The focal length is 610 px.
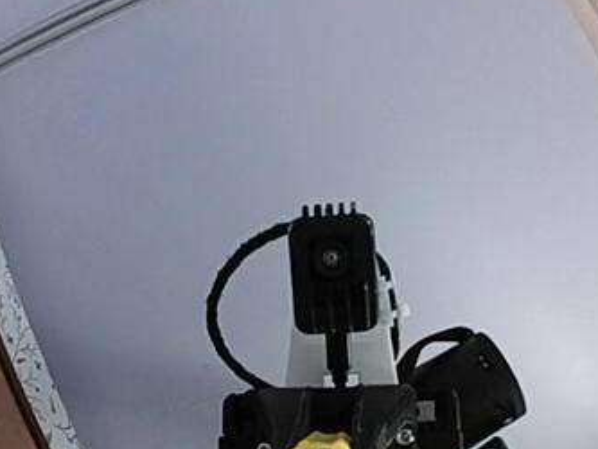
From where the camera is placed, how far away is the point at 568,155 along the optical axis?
0.84 meters

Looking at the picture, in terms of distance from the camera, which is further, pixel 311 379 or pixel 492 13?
pixel 492 13

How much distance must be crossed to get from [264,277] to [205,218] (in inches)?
4.43

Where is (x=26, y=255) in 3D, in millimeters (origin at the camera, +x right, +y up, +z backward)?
(-380, -49, -798)

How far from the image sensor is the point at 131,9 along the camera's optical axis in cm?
85.9

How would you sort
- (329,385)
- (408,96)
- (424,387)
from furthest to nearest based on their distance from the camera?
(408,96)
(424,387)
(329,385)

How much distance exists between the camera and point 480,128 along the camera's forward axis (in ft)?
2.77

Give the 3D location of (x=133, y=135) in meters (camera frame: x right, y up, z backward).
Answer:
(-0.232, 0.123, -0.830)

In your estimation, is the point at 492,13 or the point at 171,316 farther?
the point at 492,13

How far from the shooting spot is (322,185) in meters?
0.83

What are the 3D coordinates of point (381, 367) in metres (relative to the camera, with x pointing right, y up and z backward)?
(0.036, -0.063, -0.263)

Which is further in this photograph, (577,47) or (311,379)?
(577,47)

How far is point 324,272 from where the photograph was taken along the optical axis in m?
0.25

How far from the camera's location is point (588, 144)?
0.84m

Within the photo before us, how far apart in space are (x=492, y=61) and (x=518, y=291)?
1.112 ft

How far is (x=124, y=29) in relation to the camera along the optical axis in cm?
85.5

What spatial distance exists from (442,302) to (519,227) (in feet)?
0.51

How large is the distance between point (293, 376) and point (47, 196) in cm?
65.1

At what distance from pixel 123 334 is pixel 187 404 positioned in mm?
126

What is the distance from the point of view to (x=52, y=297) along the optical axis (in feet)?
2.60

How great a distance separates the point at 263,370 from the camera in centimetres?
79.0

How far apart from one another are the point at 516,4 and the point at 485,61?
0.392 feet

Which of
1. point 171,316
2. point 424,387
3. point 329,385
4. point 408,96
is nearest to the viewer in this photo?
point 329,385
